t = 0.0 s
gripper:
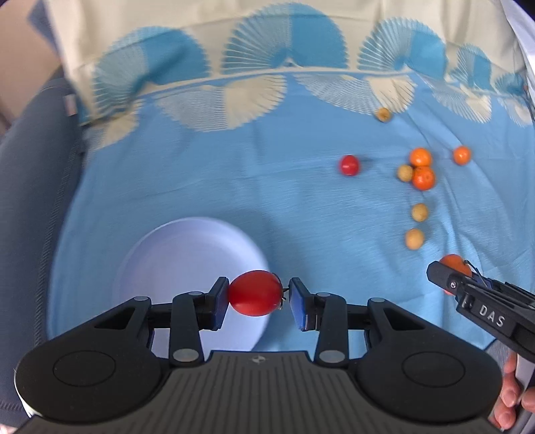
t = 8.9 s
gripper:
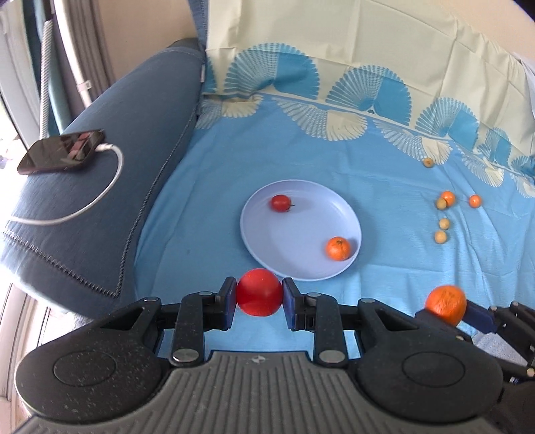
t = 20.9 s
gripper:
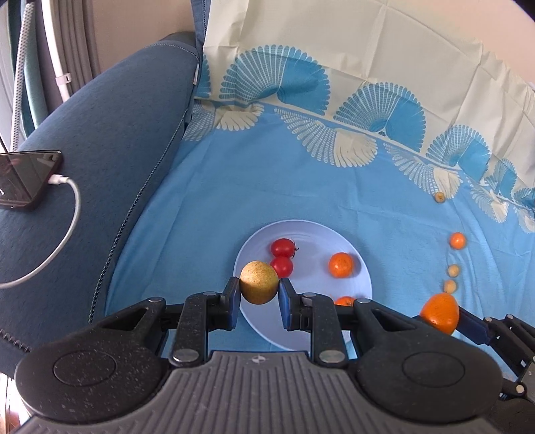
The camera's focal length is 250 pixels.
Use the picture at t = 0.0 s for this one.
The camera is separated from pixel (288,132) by 0.39 meters.
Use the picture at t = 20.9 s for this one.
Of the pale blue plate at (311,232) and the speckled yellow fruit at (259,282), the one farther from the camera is the pale blue plate.
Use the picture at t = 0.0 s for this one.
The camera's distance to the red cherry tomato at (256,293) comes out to 0.13 meters.
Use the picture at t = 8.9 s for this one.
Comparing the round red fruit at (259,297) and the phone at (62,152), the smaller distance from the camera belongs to the round red fruit.
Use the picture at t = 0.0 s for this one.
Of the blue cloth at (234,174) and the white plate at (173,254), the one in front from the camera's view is the white plate.
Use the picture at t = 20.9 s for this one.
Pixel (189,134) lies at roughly 0.49 meters from the camera.
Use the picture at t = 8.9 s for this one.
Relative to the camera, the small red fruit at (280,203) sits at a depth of 0.42 meters.
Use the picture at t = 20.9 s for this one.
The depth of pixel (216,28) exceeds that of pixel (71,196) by 0.23 meters.
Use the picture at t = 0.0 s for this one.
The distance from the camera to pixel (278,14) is 0.36 meters.
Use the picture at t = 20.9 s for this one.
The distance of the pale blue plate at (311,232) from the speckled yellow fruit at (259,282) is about 0.26 meters.
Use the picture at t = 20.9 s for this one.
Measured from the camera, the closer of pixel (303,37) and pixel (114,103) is pixel (114,103).
